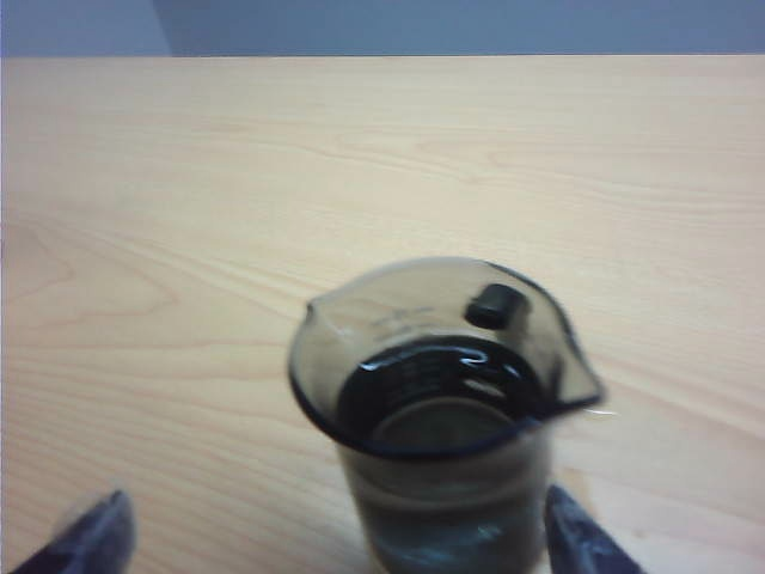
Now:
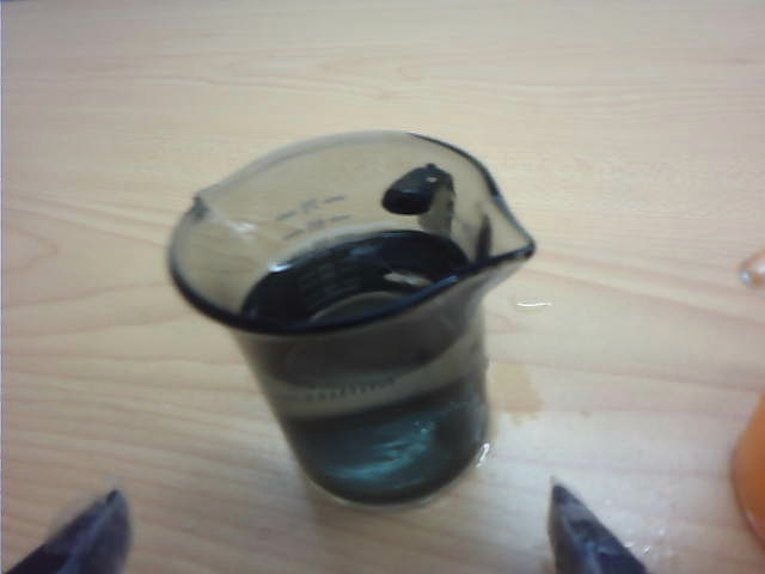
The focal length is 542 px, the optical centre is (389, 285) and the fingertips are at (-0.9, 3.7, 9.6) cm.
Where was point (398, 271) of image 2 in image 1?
[474, 378]
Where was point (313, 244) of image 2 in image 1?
[400, 344]
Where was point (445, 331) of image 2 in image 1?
[514, 462]
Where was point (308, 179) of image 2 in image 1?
[401, 290]
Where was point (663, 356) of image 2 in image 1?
[723, 487]
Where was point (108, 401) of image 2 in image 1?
[207, 448]
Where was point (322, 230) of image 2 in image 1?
[408, 333]
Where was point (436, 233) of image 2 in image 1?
[511, 348]
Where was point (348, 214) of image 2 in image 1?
[433, 322]
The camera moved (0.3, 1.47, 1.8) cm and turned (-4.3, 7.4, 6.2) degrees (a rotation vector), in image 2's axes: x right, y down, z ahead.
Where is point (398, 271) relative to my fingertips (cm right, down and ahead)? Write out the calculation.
Same point in image 1: (474, 378)
Lens distortion: small
With the camera's turn undone = (474, 378) rotated by (4.3, -7.4, -6.2) degrees = (410, 330)
Disparity in y = 330 - 271 = 59 px
Pixels from centre = 330 - 285 = 45 px
Depth = (focal length * move down - pixels from centre * move ahead) / disparity = (542 * 1.47 - 45 * 1.8) / 59 = (796.74 - 81) / 59 = 715.74 / 59 = 12.1 cm
Right of the camera = (x - centre x) * depth / focal length = (398 - 389) * 12.1 / 542 = 0.2 cm
Down from the camera = (y - centre y) * depth / focal length = (271 - 285) * 12.1 / 542 = -0.3 cm
From the fingertips = (right, down, depth) - fingertips = (0.2, -0.3, 12.1) - (-0.9, 3.7, 9.6) = (1.1, -4.0, 2.5) cm
Between the fingers? no
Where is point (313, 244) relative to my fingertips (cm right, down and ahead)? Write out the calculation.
Same point in image 1: (400, 344)
Lens distortion: small
With the camera's turn undone = (400, 344) rotated by (4.3, -7.4, -6.2) degrees = (334, 306)
Disparity in y = 306 - 244 = 62 px
Pixels from centre = 306 - 285 = 21 px
Depth = (focal length * move down - pixels from centre * move ahead) / disparity = (542 * 1.47 - 21 * 1.8) / 62 = (796.74 - 37.8) / 62 = 758.94 / 62 = 12.2 cm
Right of the camera = (x - centre x) * depth / focal length = (313 - 389) * 12.2 / 542 = -1.7 cm
Down from the camera = (y - centre y) * depth / focal length = (244 - 285) * 12.2 / 542 = -0.9 cm
From the fingertips = (right, down, depth) - fingertips = (-1.7, -0.9, 12.2) - (-0.9, 3.7, 9.6) = (-0.8, -4.6, 2.6) cm
Between the fingers? no
